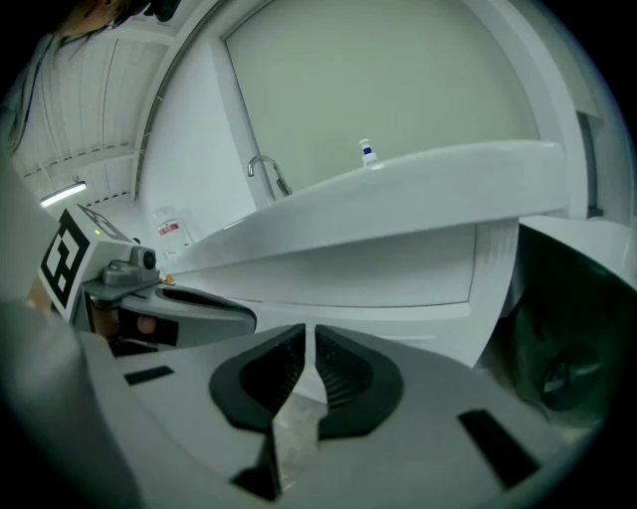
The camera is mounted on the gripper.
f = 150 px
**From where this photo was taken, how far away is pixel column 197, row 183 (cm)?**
91.4 cm

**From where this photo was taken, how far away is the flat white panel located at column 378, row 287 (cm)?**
14.1 cm

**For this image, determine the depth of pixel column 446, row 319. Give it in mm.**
112 mm

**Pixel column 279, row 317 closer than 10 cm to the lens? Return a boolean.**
false

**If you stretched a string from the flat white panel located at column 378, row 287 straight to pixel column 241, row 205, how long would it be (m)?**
0.886 m

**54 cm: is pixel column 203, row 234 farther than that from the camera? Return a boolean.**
true

